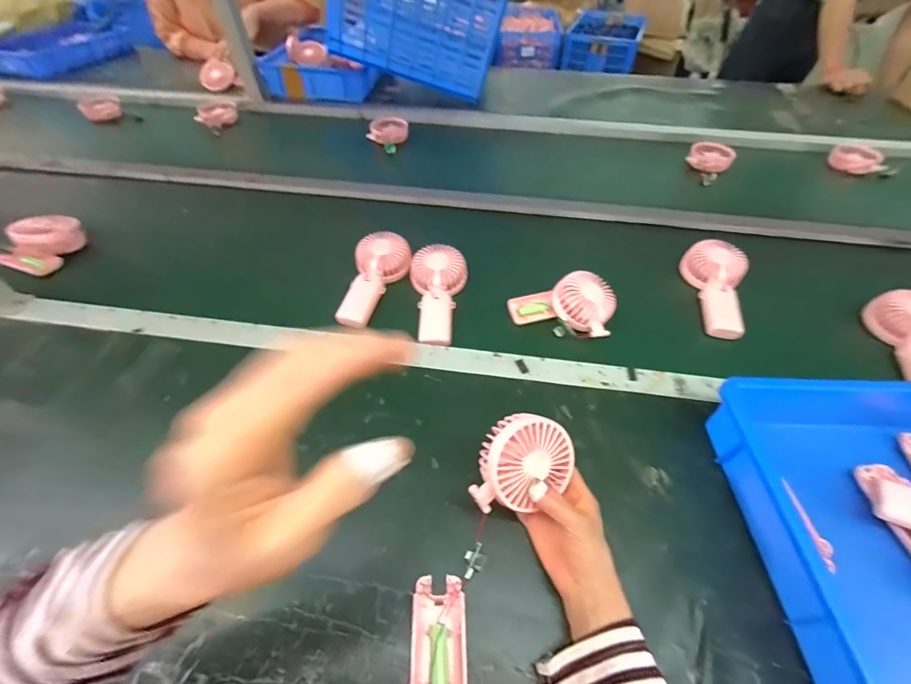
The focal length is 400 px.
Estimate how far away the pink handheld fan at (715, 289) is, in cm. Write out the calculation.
Edge pixels: (714, 239), (714, 338)
True size ≈ 15.6 cm
Size in the image = 338 − 239 = 99 px
Distance from the camera = focal length × true size ÷ size in the image = 400 × 15.6 ÷ 99 = 63.0 cm
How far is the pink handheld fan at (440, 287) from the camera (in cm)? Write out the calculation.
Edge pixels: (444, 244), (428, 344)
True size ≈ 15.6 cm
Size in the image = √((444 − 428)² + (344 − 244)²) = 101 px
Distance from the camera = focal length × true size ÷ size in the image = 400 × 15.6 ÷ 101 = 61.8 cm
